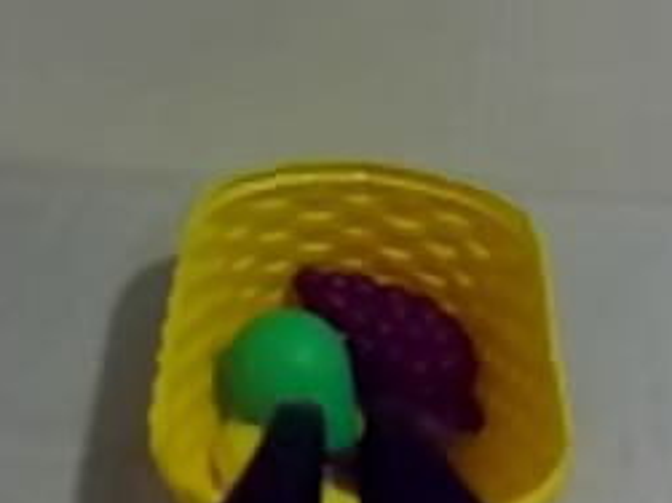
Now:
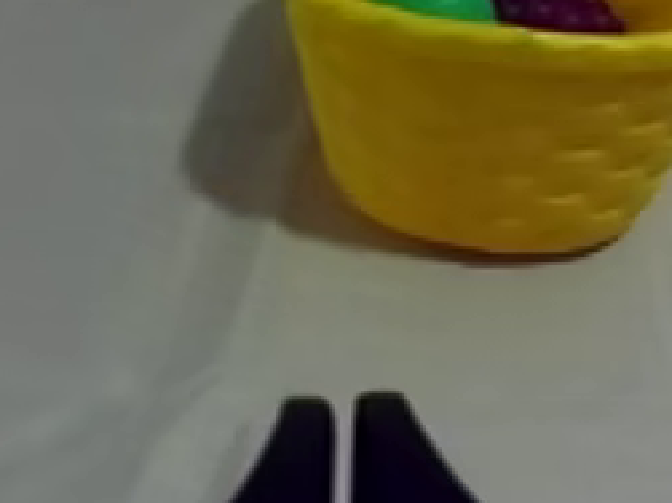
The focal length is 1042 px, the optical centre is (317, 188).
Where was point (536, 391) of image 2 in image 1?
out of view
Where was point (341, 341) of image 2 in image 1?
out of view
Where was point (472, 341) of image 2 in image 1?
out of view
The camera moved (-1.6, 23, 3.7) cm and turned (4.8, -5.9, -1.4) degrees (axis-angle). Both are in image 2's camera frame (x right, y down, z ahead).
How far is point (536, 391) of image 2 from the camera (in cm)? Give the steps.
Match in image 1: out of view, so can't triangulate
Estimated depth: about 37.3 cm
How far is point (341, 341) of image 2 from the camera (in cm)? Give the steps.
Match in image 1: out of view, so can't triangulate
Estimated depth: about 39.7 cm
